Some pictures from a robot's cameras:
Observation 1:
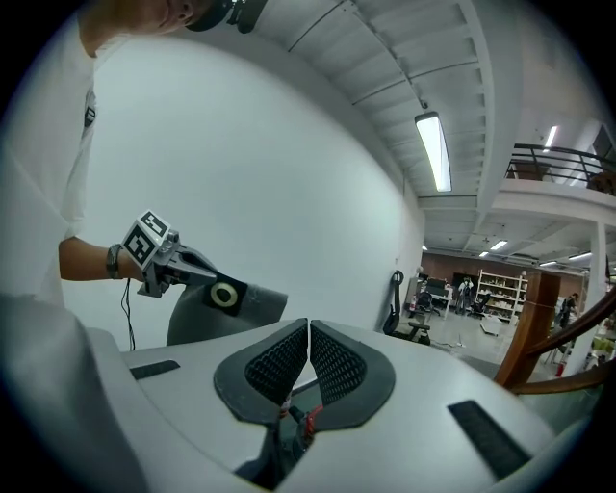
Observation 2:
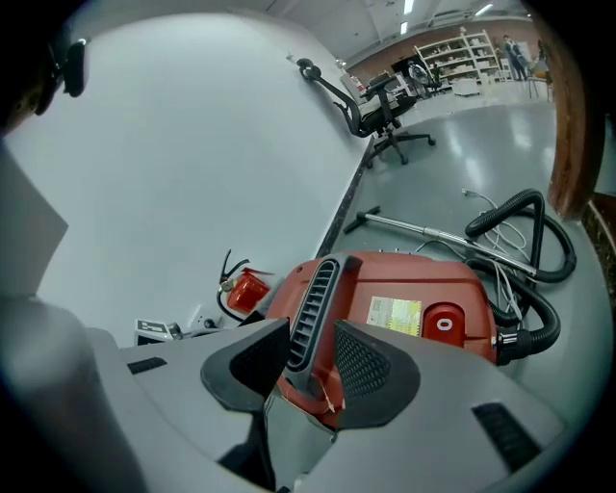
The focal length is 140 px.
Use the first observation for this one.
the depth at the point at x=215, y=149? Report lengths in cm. 47.1
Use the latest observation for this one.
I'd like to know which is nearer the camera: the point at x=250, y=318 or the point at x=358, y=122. point at x=250, y=318
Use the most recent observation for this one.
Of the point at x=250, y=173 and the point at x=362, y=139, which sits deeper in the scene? point at x=362, y=139
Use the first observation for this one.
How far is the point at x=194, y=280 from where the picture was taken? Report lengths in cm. 23.0
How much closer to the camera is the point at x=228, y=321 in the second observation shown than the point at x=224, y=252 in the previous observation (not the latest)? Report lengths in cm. 10.2
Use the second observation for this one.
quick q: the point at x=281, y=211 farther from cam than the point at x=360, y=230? nope
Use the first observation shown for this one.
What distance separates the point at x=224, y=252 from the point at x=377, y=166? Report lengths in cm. 146.6
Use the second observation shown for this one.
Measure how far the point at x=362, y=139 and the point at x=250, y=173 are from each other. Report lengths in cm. 153.3
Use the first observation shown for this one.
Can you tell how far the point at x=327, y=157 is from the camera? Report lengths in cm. 84.6
